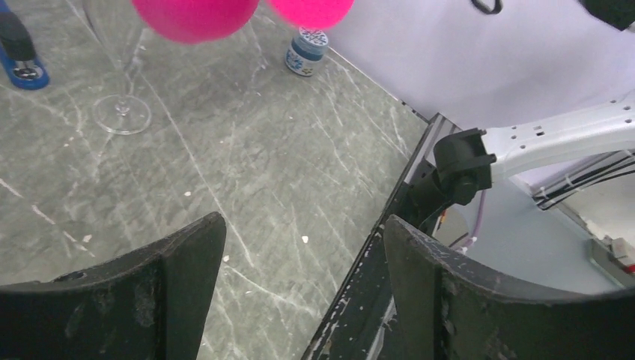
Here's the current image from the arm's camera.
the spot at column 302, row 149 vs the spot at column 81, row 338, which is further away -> The spot at column 302, row 149
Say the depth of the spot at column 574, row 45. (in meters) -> 0.551 m
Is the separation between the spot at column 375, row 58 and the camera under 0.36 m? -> No
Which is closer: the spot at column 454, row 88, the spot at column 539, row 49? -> The spot at column 539, row 49
